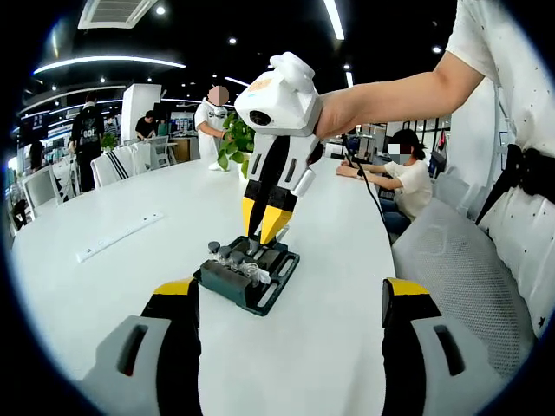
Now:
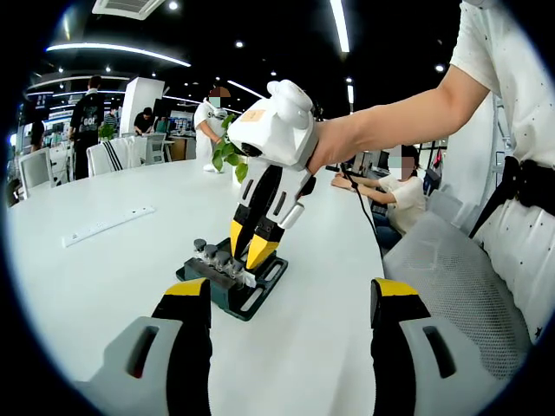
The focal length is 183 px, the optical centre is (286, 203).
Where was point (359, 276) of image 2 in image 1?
[369, 268]
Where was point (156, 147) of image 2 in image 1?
[160, 150]
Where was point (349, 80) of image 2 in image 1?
[346, 66]
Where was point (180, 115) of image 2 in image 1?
[181, 116]
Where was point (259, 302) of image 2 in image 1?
[274, 297]
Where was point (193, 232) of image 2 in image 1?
[206, 235]
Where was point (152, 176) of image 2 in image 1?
[159, 180]
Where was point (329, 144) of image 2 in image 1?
moved
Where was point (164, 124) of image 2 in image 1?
[165, 127]
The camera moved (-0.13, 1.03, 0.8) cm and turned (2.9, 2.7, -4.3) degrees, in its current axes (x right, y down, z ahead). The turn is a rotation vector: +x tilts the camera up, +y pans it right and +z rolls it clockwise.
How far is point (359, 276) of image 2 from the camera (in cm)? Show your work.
Match in image 1: (369, 268)
Lens distortion: too large to triangulate
Estimated depth ≈ 32.0 cm
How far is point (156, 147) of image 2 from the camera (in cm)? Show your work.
Match in image 1: (160, 150)
Lens distortion: too large to triangulate
Estimated depth ≈ 234.0 cm
